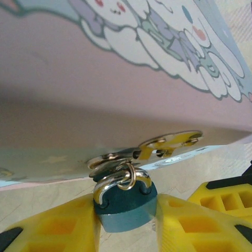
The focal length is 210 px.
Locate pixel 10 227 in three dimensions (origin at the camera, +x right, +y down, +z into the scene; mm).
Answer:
(-36, 32, 64)

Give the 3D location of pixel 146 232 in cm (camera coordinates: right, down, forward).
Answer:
(2.1, 10.8, 20.8)

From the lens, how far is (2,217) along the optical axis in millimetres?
121

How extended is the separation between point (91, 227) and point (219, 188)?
9.7cm

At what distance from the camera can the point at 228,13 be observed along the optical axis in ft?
1.218

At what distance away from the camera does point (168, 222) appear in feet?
0.215

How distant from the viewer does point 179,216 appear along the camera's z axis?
0.069 metres

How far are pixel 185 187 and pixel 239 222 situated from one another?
0.204m

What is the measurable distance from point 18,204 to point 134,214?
0.283 feet

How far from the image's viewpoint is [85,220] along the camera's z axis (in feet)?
0.219

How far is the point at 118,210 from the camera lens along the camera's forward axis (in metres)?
0.077

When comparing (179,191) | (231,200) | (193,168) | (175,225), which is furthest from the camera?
(193,168)

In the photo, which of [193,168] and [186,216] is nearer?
[186,216]

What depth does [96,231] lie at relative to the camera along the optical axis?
7.9 centimetres

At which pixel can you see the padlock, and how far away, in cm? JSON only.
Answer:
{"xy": [124, 207], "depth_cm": 7.7}

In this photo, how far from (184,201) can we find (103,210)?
0.104 feet

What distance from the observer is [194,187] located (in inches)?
10.85

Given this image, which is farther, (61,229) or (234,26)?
(234,26)
